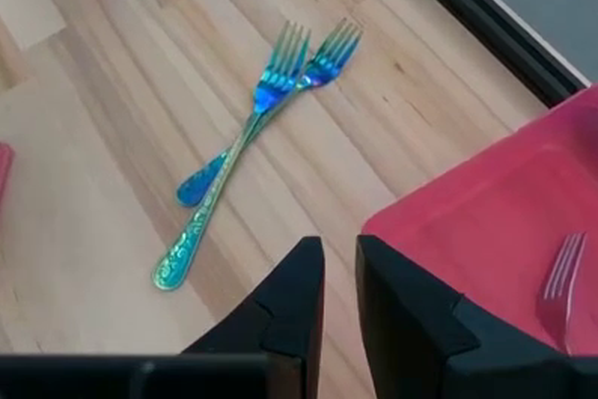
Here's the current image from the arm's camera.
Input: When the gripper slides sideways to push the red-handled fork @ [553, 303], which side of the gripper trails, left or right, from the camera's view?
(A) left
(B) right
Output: (A)
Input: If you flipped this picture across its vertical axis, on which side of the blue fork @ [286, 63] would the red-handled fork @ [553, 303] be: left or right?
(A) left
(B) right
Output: (A)
